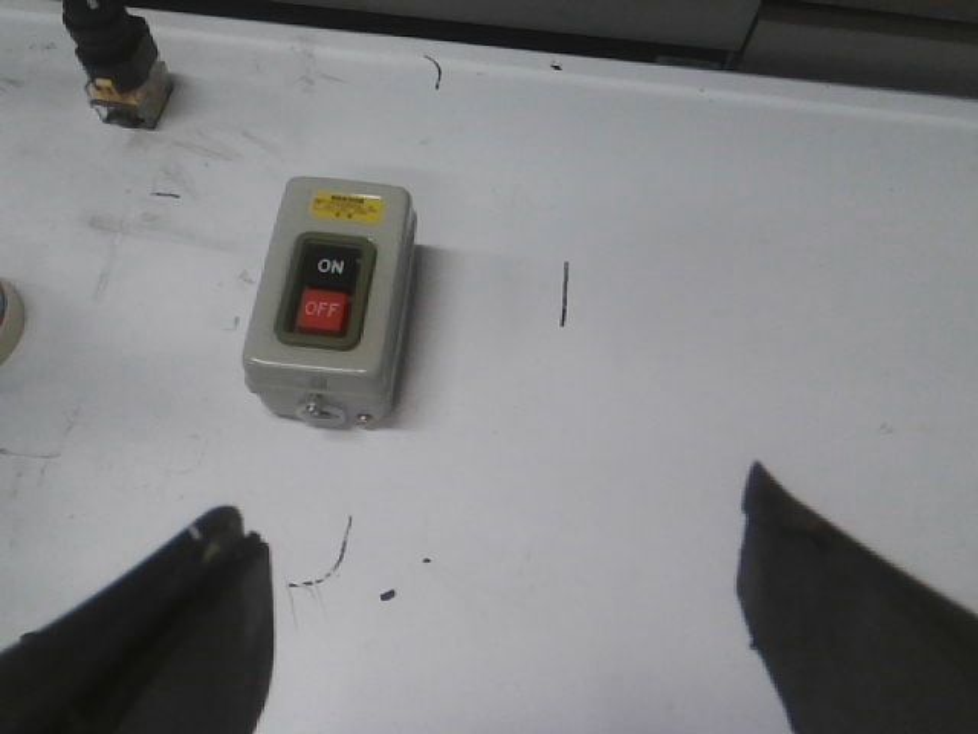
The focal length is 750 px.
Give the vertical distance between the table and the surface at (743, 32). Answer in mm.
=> 19
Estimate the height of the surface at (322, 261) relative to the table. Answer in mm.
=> 54
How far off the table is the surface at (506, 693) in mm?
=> 0
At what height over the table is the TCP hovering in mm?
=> 194
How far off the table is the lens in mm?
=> 312
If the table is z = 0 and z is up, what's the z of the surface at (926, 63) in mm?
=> 16
